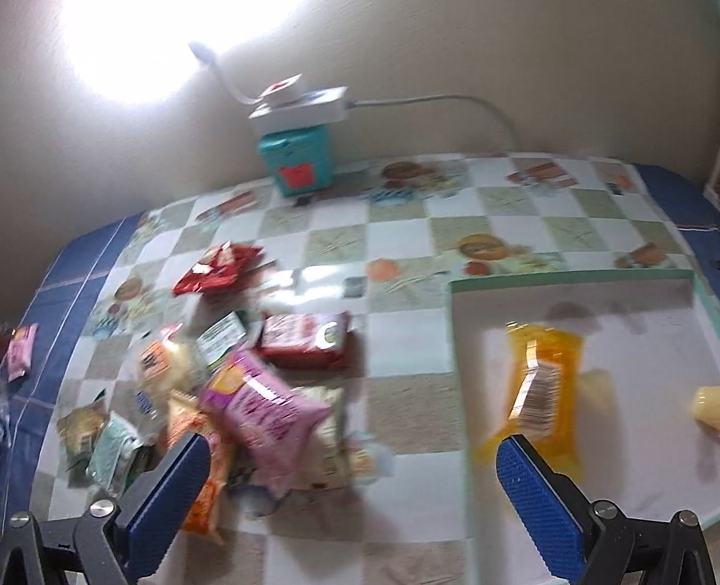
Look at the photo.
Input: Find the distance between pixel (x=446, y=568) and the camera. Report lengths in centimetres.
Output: Around 15.7 cm.
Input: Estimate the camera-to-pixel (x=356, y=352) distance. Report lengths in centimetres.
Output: Around 27.1 cm.
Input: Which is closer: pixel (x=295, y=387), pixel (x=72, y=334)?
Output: Pixel (x=295, y=387).
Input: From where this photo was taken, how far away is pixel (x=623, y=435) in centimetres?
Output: Around 18.4 cm.
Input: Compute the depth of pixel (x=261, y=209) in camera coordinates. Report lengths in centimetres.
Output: Around 43.4 cm.
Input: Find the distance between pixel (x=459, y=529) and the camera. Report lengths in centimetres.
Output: Around 17.3 cm.
